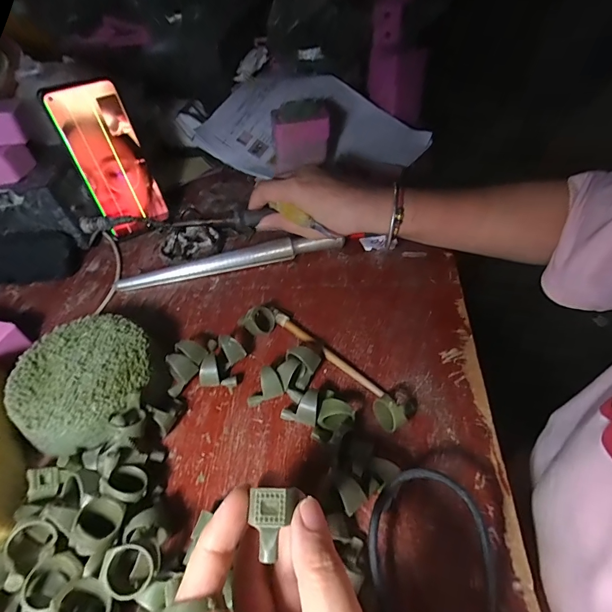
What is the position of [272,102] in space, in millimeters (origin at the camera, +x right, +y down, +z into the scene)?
(-50, -301, 553)

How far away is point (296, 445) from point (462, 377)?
14.6 centimetres

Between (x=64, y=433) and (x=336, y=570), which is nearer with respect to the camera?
(x=336, y=570)

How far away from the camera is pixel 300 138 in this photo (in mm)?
482

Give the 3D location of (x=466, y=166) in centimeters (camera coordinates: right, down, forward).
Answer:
(24.9, -21.7, 58.2)

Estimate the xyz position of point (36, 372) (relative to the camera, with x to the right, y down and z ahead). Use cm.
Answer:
(-19.8, 4.9, 27.6)

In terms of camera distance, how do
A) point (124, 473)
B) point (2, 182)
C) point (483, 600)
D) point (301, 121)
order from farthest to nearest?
point (301, 121)
point (2, 182)
point (124, 473)
point (483, 600)

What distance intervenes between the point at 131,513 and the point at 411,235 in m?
0.33

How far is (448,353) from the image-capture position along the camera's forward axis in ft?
1.05

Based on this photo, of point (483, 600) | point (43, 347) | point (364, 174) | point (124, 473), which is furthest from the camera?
point (364, 174)

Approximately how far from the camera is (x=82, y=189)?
16.55 inches

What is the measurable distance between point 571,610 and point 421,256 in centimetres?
29.9

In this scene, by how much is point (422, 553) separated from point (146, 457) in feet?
0.61

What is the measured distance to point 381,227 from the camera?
0.37m

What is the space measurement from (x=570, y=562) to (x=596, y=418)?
79 mm

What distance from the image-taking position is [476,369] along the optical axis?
308 mm

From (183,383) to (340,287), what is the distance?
0.577ft

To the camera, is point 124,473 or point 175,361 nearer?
point 124,473

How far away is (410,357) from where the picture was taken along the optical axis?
0.32 meters

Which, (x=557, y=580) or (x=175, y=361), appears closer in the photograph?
(x=557, y=580)

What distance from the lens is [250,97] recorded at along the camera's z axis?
562mm

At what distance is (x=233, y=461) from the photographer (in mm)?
267

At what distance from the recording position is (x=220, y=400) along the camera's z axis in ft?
0.99
